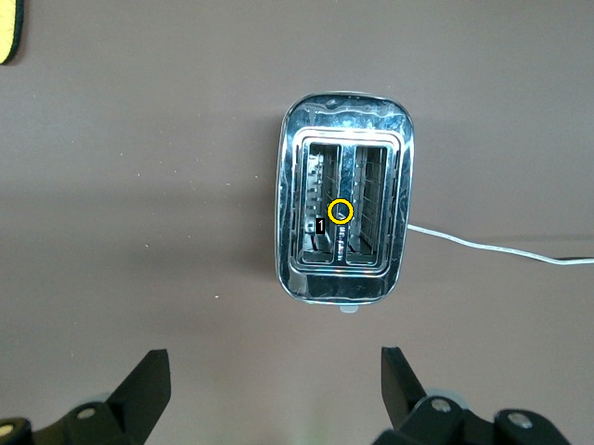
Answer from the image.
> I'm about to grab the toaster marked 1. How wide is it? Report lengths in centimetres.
About 15.3 cm.
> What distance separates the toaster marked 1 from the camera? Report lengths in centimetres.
About 41.0 cm.
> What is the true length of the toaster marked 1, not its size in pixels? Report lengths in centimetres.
About 24.3 cm.
